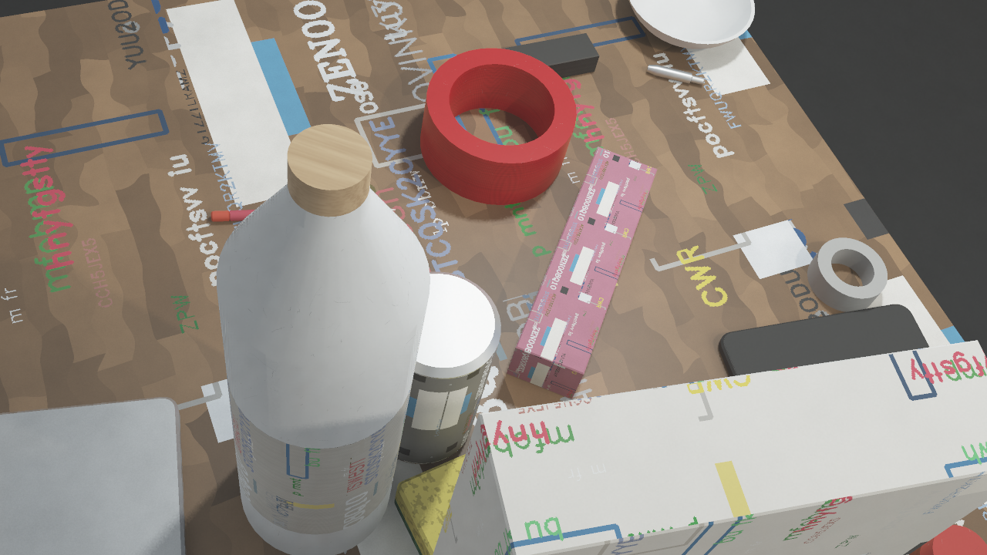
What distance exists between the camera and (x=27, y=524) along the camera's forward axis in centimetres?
59.1

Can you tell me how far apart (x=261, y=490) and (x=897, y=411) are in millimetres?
319

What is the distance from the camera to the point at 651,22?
0.860m

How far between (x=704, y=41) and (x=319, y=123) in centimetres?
33.0

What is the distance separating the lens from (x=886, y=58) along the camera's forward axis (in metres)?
1.921

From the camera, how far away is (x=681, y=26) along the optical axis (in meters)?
0.900

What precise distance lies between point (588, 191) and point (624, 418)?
15.73 inches

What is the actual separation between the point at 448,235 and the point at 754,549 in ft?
1.329

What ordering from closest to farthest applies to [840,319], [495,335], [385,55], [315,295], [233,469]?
1. [315,295]
2. [495,335]
3. [233,469]
4. [840,319]
5. [385,55]

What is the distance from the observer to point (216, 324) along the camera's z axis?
68.8 cm

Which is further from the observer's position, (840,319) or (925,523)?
(840,319)

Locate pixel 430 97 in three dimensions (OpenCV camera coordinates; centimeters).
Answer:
(-4.4, -12.6, 75.6)

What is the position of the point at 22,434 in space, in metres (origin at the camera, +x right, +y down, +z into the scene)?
(-0.270, 0.090, 0.618)

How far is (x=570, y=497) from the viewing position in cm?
34.5

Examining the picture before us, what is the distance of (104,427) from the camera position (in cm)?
62.8

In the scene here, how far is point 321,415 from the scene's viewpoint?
1.510ft

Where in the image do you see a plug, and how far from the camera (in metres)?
(674,74), 0.863 metres

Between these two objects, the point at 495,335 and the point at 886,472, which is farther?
the point at 495,335
